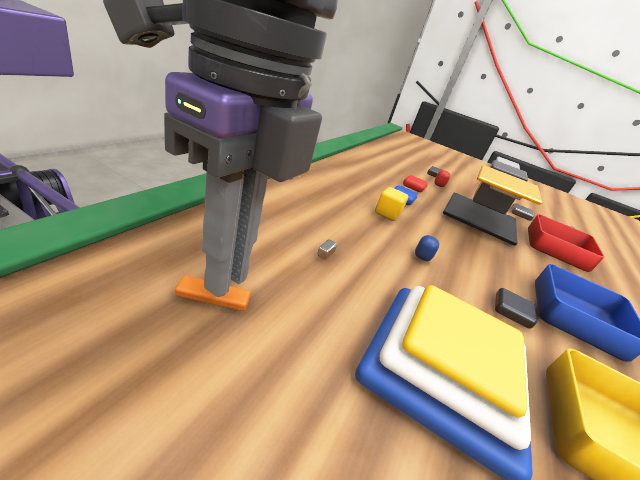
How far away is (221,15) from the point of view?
0.130m

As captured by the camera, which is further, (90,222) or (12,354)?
(90,222)

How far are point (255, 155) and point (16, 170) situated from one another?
803 mm

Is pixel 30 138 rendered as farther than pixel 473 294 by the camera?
Yes

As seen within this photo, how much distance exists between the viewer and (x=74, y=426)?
0.179 m

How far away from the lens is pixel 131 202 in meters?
0.347

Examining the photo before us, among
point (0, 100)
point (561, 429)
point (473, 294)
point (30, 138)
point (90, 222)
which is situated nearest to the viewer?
point (561, 429)

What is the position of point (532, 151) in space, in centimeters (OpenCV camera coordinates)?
(125.4, -52.2, 186.7)

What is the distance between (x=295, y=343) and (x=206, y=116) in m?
0.188

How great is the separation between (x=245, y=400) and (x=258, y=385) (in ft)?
0.045

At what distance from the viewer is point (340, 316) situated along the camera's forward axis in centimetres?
30.2

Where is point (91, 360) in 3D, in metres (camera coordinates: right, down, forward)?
(-0.152, 0.080, 0.211)

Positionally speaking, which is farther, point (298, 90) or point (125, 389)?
point (125, 389)

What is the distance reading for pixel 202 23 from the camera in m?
0.135

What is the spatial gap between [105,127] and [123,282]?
226.4 centimetres

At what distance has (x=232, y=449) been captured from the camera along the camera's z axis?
0.620ft

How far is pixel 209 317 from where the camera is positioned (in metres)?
0.263

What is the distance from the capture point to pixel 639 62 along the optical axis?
5.024 ft

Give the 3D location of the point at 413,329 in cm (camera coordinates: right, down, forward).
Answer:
(7.2, 6.9, 24.2)

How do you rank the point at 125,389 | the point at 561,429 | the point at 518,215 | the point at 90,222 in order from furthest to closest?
the point at 518,215
the point at 90,222
the point at 561,429
the point at 125,389

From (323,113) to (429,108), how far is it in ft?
4.658

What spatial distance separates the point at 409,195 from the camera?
22.25 inches

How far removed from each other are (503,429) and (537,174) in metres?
2.108
